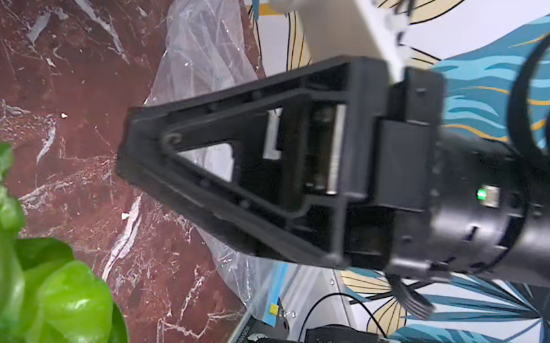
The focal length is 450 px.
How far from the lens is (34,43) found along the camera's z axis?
316 mm

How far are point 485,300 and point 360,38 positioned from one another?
2.159 ft

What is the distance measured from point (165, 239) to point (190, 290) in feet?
0.209

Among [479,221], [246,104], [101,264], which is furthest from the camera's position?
[101,264]

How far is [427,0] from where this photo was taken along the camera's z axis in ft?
2.048

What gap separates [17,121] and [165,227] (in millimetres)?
184

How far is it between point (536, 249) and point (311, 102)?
4.28 inches

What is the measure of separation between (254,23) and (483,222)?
56.0 centimetres

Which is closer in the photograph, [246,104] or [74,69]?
[246,104]

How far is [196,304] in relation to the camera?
46.6 centimetres

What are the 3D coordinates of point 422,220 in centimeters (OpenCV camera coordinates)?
(4.5, 1.6, 16.6)

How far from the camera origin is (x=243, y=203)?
15.8 centimetres

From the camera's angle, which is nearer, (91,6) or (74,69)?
(74,69)

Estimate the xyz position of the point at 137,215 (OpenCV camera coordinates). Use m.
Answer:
(-0.127, 0.038, 0.401)

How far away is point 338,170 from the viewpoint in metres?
0.158

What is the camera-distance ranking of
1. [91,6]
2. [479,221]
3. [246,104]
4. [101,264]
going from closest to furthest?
[246,104] < [479,221] < [101,264] < [91,6]

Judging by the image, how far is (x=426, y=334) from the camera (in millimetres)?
828

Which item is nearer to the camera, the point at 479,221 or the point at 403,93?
the point at 403,93

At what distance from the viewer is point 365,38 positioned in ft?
0.672

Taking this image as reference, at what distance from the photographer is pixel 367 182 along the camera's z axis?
0.164 m

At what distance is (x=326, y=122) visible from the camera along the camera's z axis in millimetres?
165

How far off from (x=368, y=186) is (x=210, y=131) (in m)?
0.056

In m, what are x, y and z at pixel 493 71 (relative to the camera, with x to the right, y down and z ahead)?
(0.239, -0.107, 0.637)
